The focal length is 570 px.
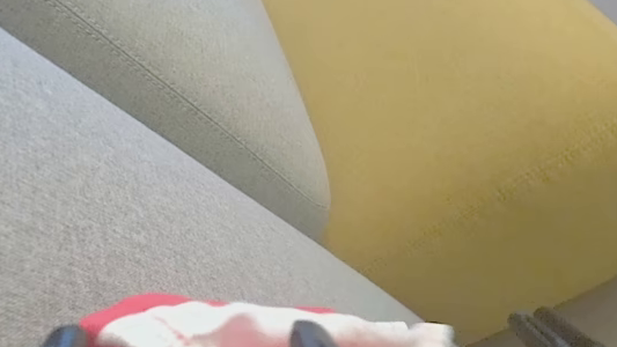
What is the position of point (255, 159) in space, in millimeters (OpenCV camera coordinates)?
(-51, -14, 564)

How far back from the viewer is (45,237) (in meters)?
0.163

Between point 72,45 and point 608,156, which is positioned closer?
point 72,45

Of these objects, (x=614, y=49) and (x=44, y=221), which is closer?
(x=44, y=221)

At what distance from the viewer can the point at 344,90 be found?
0.836 meters

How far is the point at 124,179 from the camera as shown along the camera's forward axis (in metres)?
0.230

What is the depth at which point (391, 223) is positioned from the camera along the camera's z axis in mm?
693

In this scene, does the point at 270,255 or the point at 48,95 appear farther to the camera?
the point at 270,255

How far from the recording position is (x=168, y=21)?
19.93 inches

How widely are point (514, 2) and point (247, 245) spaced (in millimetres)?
602

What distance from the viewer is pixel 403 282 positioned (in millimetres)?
714

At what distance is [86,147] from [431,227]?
1.685 feet

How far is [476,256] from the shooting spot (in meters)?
0.707

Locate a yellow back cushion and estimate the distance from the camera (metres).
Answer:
[460, 104], 0.721 metres

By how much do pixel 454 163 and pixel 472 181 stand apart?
0.029 meters

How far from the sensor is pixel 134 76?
0.458 meters

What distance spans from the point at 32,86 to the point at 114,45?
22.6cm

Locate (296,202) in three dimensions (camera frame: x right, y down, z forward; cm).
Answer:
(-1.2, 3.2, 62.8)
